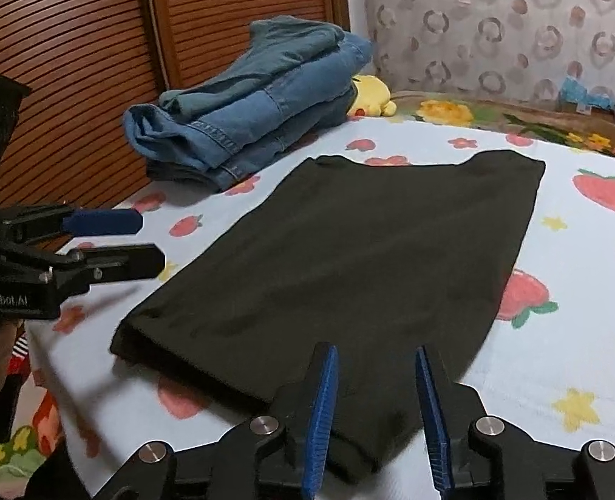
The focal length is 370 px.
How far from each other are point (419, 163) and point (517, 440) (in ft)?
1.218

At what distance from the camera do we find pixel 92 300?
282mm

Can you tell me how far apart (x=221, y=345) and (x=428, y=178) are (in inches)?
9.67

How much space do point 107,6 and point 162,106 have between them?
0.533 meters

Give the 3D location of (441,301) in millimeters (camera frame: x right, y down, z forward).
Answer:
(78, 30, 218)

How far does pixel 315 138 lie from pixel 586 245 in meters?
0.362

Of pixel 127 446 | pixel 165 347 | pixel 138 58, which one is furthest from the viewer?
pixel 138 58

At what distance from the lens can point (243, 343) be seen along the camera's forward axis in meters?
0.213

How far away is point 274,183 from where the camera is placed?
418 millimetres

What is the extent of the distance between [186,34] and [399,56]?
5.534 ft

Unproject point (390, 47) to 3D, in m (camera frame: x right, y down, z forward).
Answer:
(0.472, -1.266, 2.142)

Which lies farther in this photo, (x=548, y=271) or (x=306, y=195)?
(x=306, y=195)

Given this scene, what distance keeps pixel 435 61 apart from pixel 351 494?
2346mm

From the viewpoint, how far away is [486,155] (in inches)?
14.71

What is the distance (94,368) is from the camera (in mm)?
217

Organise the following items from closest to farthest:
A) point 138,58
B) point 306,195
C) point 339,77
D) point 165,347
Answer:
point 165,347
point 306,195
point 339,77
point 138,58

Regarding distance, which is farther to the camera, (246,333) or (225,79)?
(225,79)

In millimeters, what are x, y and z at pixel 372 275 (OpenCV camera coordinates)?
(41, 16, 245)

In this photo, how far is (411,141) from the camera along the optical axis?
455 millimetres

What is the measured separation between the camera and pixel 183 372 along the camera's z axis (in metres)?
0.207

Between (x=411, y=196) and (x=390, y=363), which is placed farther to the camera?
(x=411, y=196)

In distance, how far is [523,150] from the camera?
1.302ft

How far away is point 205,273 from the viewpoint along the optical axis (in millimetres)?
270
